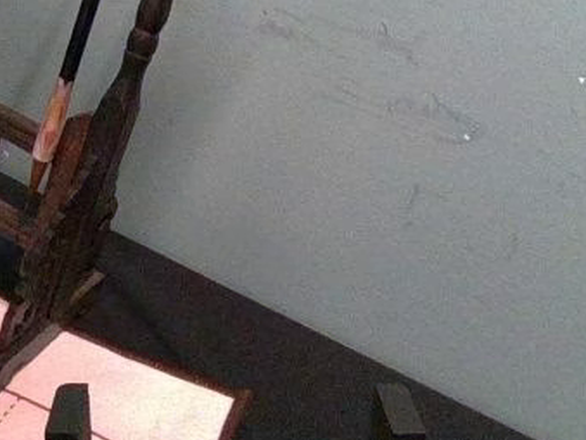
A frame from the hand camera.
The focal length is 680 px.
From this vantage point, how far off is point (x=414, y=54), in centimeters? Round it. Point (x=414, y=54) sits about 38 cm away.
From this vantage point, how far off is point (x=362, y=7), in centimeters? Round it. Point (x=362, y=7) sits about 37 cm away.
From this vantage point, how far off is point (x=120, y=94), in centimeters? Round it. Point (x=120, y=94) sits about 27 cm away.
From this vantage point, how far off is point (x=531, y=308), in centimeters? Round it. Point (x=531, y=308) sits about 42 cm away.
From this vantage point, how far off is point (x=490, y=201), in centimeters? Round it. Point (x=490, y=201) sits about 40 cm away.
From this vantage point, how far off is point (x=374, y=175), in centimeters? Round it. Point (x=374, y=175) sits about 40 cm away.
